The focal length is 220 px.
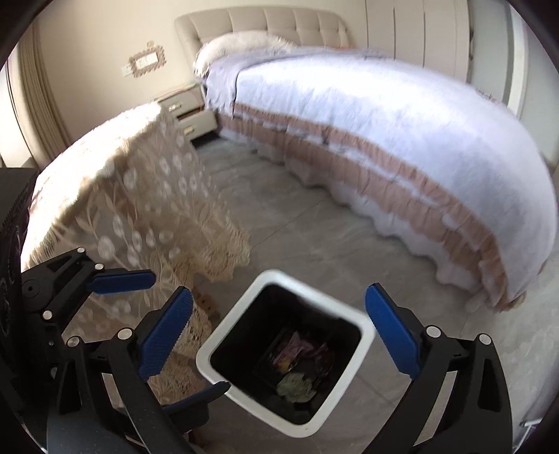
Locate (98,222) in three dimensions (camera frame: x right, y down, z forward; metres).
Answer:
(-0.177, -0.007, 0.156)

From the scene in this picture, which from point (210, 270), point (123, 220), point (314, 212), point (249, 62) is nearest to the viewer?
point (123, 220)

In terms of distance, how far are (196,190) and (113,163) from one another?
0.480 feet

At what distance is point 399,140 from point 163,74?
1.68m

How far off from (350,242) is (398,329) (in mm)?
666

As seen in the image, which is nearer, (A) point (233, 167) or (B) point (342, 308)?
(B) point (342, 308)

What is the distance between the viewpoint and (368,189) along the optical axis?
636 mm

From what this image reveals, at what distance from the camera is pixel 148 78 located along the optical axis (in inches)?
42.79

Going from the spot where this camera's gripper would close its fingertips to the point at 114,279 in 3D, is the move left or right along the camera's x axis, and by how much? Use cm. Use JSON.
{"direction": "left", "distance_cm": 11.6}

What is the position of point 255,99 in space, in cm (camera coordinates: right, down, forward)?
(-10.8, -59.0, 84.3)

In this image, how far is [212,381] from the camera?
0.757 ft

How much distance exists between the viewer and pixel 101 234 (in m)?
0.16

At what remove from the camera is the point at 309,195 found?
2.910 ft

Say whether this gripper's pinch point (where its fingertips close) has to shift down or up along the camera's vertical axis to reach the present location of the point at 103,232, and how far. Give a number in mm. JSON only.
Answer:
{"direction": "up", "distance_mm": 34}

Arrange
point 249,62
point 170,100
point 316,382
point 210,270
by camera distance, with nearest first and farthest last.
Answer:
point 210,270 < point 316,382 < point 249,62 < point 170,100

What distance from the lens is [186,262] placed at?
345 mm

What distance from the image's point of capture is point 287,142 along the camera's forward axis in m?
0.86

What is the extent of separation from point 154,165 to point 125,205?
0.06 meters

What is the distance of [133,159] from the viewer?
0.19 meters

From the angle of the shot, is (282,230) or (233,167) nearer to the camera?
(282,230)

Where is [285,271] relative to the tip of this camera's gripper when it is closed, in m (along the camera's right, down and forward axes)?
(0.019, 0.098, 0.545)

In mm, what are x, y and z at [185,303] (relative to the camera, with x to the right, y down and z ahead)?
(-48, 38, 98)

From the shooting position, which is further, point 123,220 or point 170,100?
point 170,100

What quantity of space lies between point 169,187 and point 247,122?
913 mm

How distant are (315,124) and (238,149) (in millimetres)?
715

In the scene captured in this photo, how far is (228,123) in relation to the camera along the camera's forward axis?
1.18 m

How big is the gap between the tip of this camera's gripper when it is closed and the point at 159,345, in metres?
0.08
